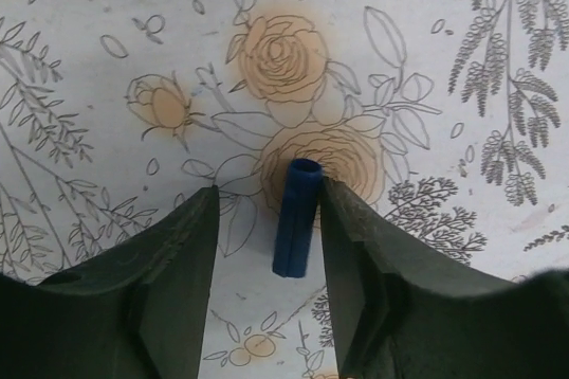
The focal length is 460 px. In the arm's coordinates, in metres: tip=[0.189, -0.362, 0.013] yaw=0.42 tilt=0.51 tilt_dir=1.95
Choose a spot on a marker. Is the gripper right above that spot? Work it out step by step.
Marker: at (303, 172)
Going straight down, the gripper lands at: (269, 189)
Gap right in the picture ~ 0.010 m
Gap up in the picture ~ 0.009 m
Picture right, in the arm's axes = (cos(yaw), sin(yaw)) = (cos(0.42), sin(0.42)) = (0.913, 0.408)
Picture up, in the arm's axes = (-sin(yaw), cos(yaw)) = (-0.408, 0.913)
Move = gap right * picture right + gap up * picture up = 0.010 * (0.913, 0.408) + 0.009 * (-0.408, 0.913) = (0.005, 0.012) m
Goal = tip + move = (0.189, -0.362) + (0.005, 0.012) = (0.194, -0.350) m
Length of the move = sqrt(0.005**2 + 0.012**2) = 0.013 m
Lined up (within 0.02 m)? 0.013 < 0.02, so yes
